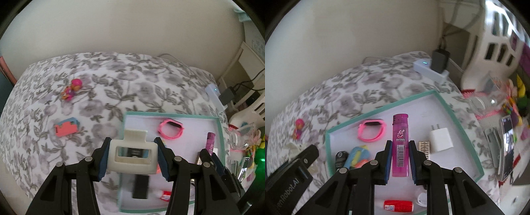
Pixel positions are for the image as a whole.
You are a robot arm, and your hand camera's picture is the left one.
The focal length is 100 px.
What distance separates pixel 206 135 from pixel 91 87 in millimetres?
390

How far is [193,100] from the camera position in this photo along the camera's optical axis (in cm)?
29.5

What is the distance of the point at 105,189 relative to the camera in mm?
182

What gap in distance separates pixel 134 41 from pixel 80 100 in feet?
1.094

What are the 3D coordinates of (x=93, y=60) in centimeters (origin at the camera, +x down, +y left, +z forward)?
(-22.9, 16.5, 37.0)

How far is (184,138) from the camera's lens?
23.7 cm

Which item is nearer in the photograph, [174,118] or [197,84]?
[174,118]

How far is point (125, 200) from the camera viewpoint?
16.9 cm

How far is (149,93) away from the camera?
29.7 cm

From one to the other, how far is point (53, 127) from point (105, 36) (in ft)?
1.387

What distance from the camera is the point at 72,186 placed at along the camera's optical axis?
0.573 ft

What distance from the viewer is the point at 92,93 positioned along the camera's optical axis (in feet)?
0.957

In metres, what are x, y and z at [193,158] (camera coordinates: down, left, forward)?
(0.117, -0.161, 0.213)

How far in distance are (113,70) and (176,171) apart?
1.154ft

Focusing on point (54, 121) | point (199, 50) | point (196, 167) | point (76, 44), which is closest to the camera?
point (196, 167)

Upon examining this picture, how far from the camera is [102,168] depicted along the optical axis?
0.072 m

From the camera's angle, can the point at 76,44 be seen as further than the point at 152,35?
Yes
